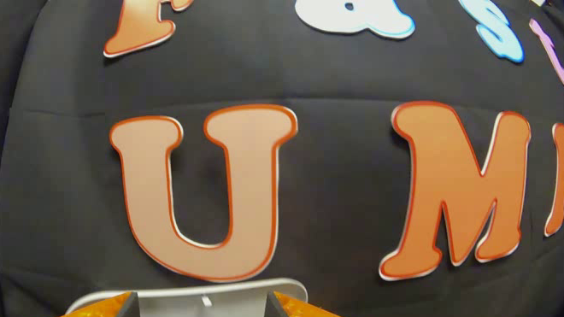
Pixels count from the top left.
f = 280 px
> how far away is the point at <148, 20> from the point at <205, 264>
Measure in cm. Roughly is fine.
58 centimetres
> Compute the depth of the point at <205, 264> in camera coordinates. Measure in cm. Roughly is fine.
42 centimetres
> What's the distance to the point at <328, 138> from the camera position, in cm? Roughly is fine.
42 centimetres
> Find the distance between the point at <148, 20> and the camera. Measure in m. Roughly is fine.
0.48 metres
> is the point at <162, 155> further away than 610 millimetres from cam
no
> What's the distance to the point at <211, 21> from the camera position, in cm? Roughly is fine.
47 centimetres
